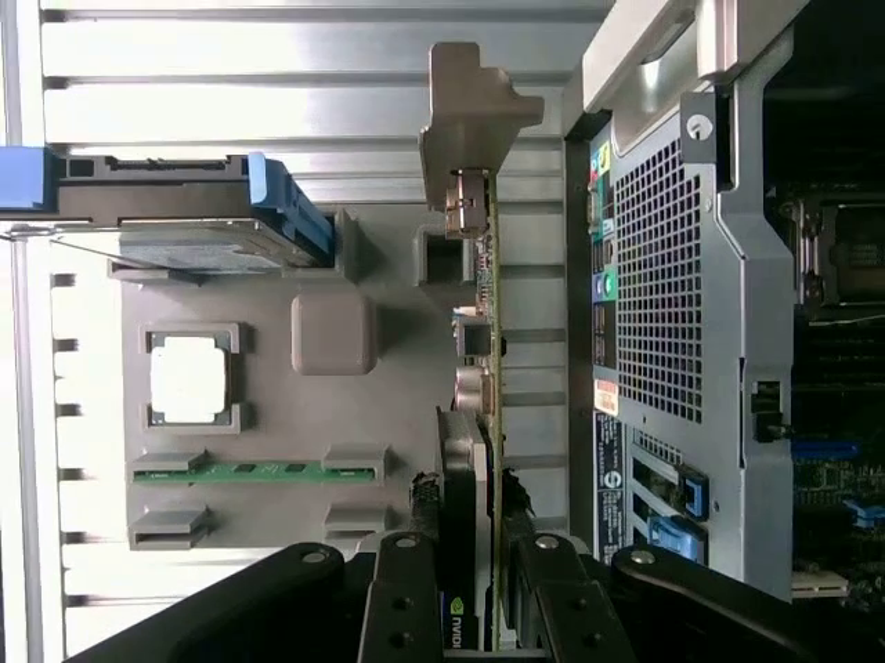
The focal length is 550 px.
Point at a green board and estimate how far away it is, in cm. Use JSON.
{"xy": [271, 470], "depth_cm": 31.4}
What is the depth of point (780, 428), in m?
0.172
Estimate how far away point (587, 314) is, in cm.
32.2
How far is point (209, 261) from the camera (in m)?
0.270
